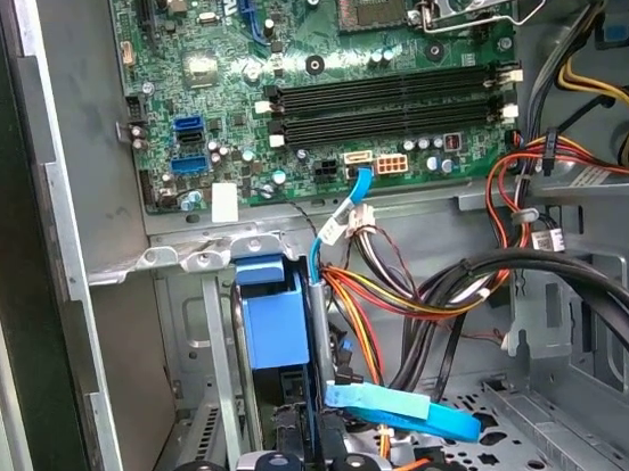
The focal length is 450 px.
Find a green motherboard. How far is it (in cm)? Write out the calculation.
Position in the image: (255, 84)
Edges: (127, 99), (514, 99)
Apparent span = 514 - 127 = 387 px
Actual span ≈ 23.5 cm
Depth = focal length · actual span / apparent span = 450 · 23.5 / 387 = 27.3 cm
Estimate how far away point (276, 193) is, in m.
0.292
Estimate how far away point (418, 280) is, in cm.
31.1
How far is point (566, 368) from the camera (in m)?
0.271
